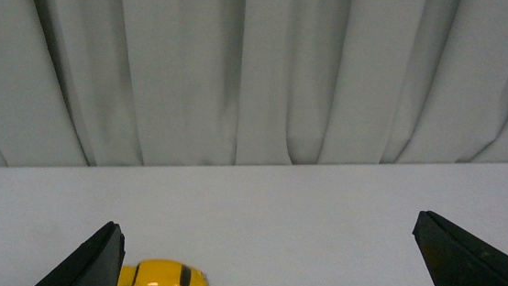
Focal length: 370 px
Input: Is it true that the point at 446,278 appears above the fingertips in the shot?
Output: No.
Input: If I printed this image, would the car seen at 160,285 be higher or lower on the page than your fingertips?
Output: The car seen at 160,285 is lower in the image.
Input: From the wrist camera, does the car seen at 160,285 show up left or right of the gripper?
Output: Hmm, left.
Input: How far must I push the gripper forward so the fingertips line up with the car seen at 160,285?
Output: Looks like 6.0 in.
